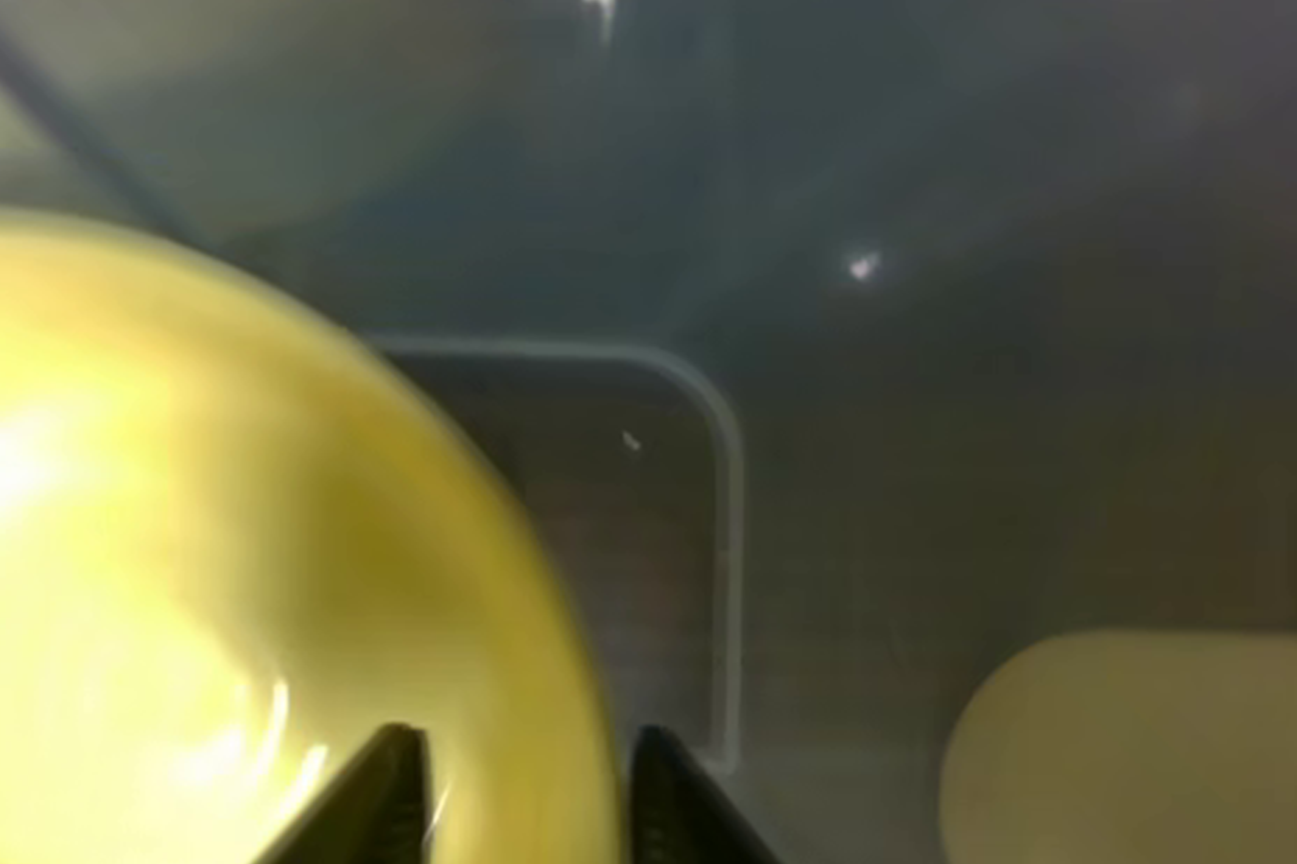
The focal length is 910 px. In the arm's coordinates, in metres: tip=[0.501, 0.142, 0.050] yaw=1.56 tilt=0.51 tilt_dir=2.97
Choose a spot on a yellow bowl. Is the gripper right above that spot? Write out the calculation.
Yellow bowl: pixel (74, 543)
Spot straight below the gripper: (489, 711)
Gap right in the picture: about -0.065 m
Gap up in the picture: about 0.026 m
Picture right, in the arm's axes = (cos(yaw), sin(yaw)) = (cos(1.56), sin(1.56)) = (0.011, 1.000)
Picture up, in the arm's axes = (-sin(yaw), cos(yaw)) = (-1.000, 0.011)
Move = gap right * picture right + gap up * picture up = -0.065 * (0.011, 1.000) + 0.026 * (-1.000, 0.011) = (-0.027, -0.065) m
New position = tip + move = (0.501, 0.142) + (-0.027, -0.065) = (0.474, 0.077) m
Length of the move = sqrt((-0.027)^2 + (-0.065)^2) = 0.070 m
Lined up (within 0.02 m)? 0.070 >= 0.02, so no
